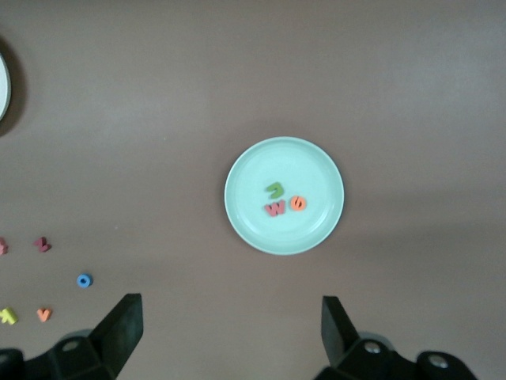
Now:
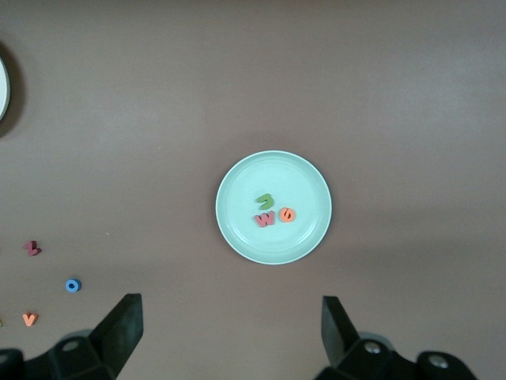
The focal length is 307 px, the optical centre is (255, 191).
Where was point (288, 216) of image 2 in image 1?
[299, 204]
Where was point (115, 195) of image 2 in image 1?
[122, 188]
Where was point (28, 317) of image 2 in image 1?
[43, 312]
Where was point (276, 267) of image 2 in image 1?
[288, 257]
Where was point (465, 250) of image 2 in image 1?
[484, 234]
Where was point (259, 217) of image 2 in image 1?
[269, 206]
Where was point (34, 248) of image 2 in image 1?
[44, 244]
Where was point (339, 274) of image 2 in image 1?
[353, 262]
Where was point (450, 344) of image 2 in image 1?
[469, 331]
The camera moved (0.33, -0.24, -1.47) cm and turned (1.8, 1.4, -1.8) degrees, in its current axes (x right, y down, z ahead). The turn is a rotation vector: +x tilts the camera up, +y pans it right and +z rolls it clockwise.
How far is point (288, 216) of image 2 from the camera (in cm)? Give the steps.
Match in image 1: (299, 204)
Lens distortion: small
Without the rotation = (299, 204) rotated by (-1.8, -1.4, 1.8) degrees = (291, 215)
Parallax in x = 291 - 288 = 3 px, too small to triangulate
Estimated depth ≈ 54.1 cm
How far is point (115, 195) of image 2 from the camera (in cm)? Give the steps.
Match in image 1: (122, 188)
Lens distortion: small
Without the rotation = (122, 188) rotated by (-1.8, -1.4, 1.8) degrees = (113, 193)
Parallax in x = 113 - 115 = -2 px, too small to triangulate
Estimated depth ≈ 55.7 cm
